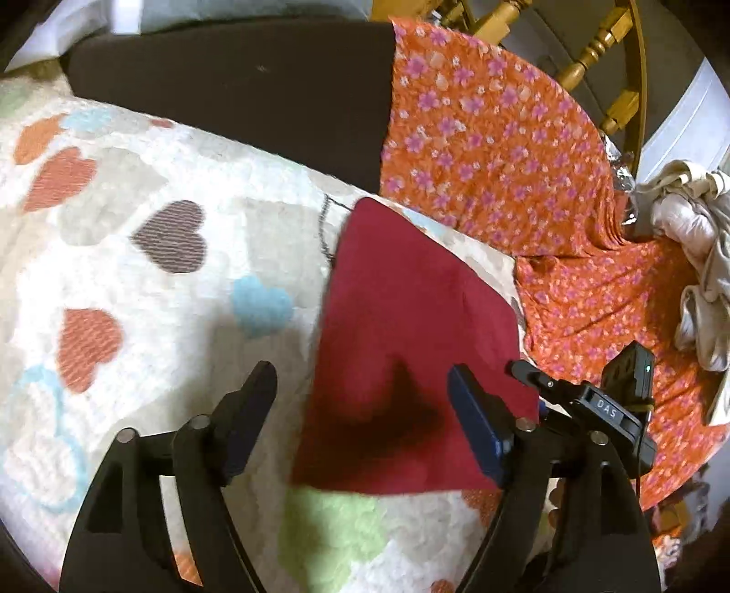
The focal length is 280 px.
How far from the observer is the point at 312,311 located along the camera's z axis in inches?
9.29

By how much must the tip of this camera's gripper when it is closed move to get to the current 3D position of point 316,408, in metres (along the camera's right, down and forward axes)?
(-0.030, 0.038, 0.053)

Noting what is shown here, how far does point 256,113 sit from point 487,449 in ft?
1.451

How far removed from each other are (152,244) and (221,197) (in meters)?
0.096

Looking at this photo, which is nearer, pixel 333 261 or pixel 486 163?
pixel 333 261

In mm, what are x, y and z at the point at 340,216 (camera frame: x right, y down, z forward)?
(-24, -105, 338)

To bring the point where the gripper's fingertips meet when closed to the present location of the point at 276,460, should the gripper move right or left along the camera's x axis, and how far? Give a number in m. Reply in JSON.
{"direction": "left", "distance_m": 0.053}

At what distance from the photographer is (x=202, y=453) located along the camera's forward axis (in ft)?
0.194

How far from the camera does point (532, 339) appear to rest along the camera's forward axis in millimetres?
468

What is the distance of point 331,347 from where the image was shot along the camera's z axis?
208 mm

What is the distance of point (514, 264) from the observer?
2.009ft

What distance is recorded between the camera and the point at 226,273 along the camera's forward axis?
210 mm

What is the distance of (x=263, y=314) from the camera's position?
0.211 metres

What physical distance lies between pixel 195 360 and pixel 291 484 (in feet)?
0.336

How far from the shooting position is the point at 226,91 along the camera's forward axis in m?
0.283

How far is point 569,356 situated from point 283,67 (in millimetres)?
738

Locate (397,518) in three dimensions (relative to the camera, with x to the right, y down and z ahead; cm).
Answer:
(2.8, 16.6, 16.9)

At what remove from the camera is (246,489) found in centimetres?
13.5

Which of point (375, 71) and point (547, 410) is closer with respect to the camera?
point (547, 410)

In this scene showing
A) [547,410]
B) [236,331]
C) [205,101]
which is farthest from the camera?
[205,101]

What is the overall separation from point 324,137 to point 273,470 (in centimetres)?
41.5

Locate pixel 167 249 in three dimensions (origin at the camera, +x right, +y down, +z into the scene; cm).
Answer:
(-15.5, -4.2, 18.6)

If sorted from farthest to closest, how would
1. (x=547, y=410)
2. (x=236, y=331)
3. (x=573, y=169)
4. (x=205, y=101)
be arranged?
(x=573, y=169) > (x=205, y=101) > (x=547, y=410) > (x=236, y=331)

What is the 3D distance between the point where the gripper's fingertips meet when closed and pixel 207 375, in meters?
0.106

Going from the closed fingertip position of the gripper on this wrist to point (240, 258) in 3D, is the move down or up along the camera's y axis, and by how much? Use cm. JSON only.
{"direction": "up", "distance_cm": 7.1}

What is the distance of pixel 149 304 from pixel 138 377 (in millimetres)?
54
